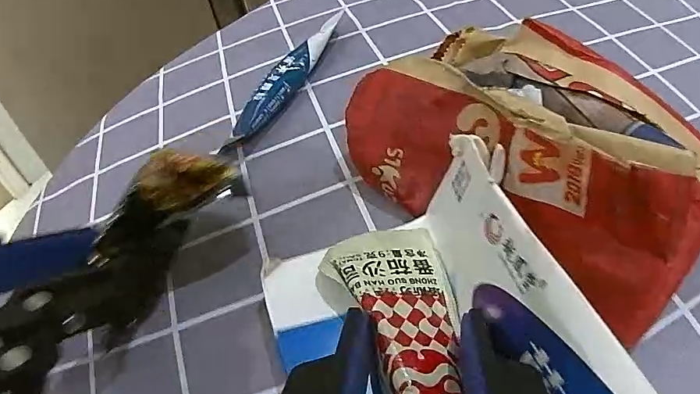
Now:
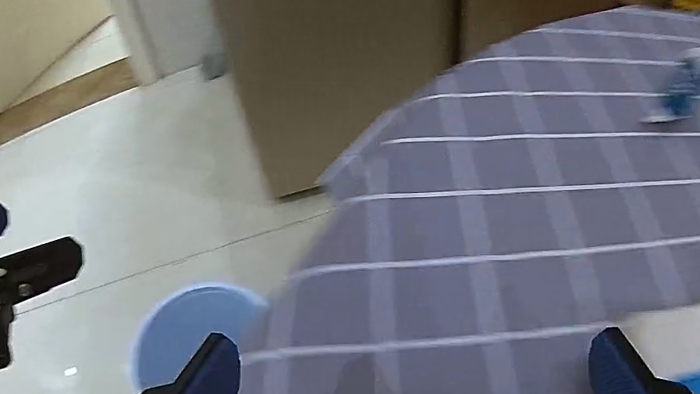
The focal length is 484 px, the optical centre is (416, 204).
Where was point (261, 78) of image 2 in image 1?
hidden
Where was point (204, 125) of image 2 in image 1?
hidden
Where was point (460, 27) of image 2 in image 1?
hidden
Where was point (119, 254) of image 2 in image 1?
hidden
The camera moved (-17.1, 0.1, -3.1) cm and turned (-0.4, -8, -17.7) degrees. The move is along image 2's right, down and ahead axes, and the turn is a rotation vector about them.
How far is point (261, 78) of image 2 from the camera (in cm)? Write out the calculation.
Match in image 1: hidden, so can't triangulate
Estimated depth ≈ 83.3 cm
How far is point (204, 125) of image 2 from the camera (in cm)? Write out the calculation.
Match in image 1: hidden, so can't triangulate
Estimated depth ≈ 129.0 cm
